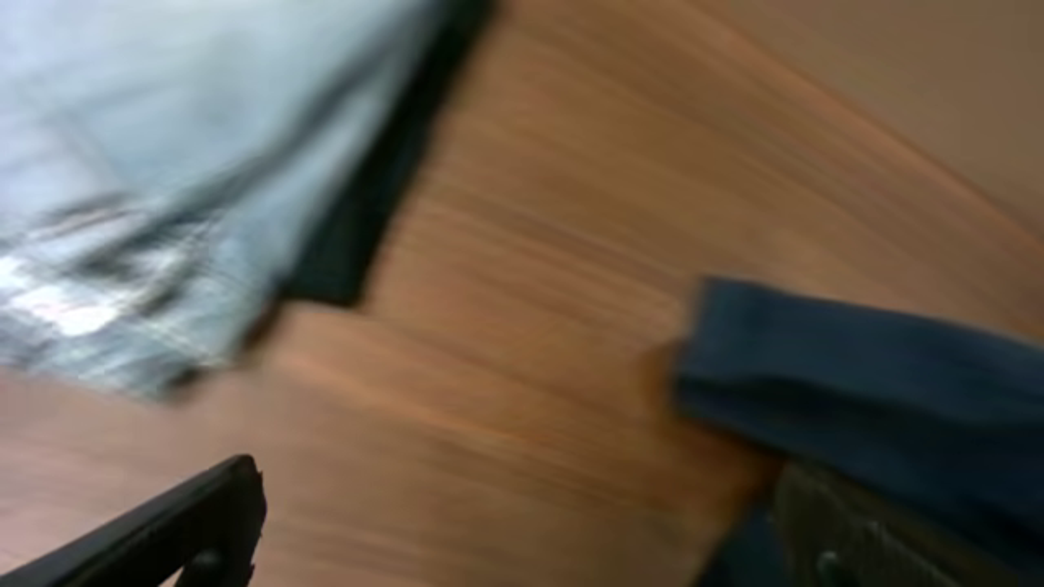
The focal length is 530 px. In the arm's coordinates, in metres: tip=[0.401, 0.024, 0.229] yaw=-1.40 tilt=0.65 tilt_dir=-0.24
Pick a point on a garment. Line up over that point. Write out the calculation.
Garment: at (198, 111)
Going straight down, the gripper lands at: (405, 398)
Offset right in the picture ≈ -0.105 m
Offset up in the picture ≈ 0.136 m
Picture right, in the arm's axes = (cos(yaw), sin(yaw)) = (cos(-1.40), sin(-1.40)) = (0.170, -0.985)
Picture up, in the arm's axes = (-sin(yaw), cos(yaw)) = (0.985, 0.170)
Move = offset right * picture right + offset up * picture up = -0.105 * (0.170, -0.985) + 0.136 * (0.985, 0.170) = (0.116, 0.127) m
Goal = tip + move = (0.401, 0.024) + (0.116, 0.127) = (0.517, 0.151) m
Length of the move = sqrt(0.116^2 + 0.127^2) = 0.172 m
Lined up before moving (within 0.02 m)? 0.172 >= 0.02, so no
